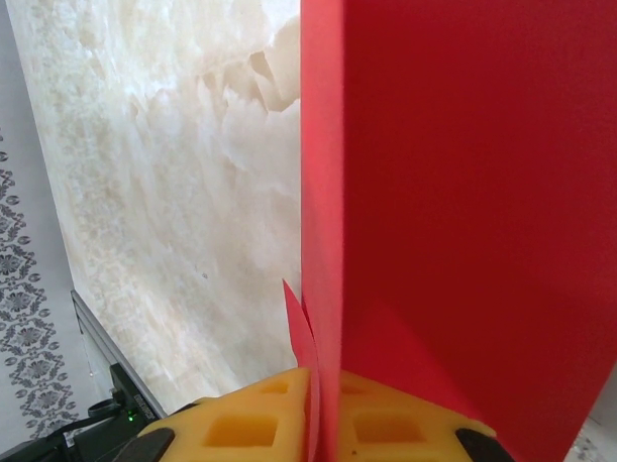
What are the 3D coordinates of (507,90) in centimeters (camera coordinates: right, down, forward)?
(3.6, -2.6, 7.2)

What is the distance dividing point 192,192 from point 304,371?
141 millimetres

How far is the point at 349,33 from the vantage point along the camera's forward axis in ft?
0.28

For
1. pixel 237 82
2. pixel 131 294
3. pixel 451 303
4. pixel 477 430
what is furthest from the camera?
pixel 131 294

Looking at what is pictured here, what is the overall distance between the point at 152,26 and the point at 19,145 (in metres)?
0.45

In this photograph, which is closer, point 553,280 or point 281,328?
point 553,280

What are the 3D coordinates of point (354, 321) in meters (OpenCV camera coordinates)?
(0.012, 0.023, 0.102)

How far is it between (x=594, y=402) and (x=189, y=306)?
0.21m

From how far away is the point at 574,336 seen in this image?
0.244 feet

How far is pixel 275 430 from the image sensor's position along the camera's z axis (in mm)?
64

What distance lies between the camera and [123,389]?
0.41 metres

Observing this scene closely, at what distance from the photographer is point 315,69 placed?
0.368ft

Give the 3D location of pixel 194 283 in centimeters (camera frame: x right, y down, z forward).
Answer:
(-6.6, 3.1, 23.1)

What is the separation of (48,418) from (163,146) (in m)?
0.64

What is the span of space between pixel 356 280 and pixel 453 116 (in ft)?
0.14

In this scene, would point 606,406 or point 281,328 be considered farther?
point 281,328

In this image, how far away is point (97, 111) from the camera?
292 mm

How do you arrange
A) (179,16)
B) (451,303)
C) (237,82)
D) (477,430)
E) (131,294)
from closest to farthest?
(477,430)
(451,303)
(237,82)
(179,16)
(131,294)

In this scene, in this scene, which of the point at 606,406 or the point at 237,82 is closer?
the point at 606,406

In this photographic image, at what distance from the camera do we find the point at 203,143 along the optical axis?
18.3 cm

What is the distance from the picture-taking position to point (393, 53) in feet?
0.27

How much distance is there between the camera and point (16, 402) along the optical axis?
602 mm

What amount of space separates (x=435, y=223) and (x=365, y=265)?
0.02 meters
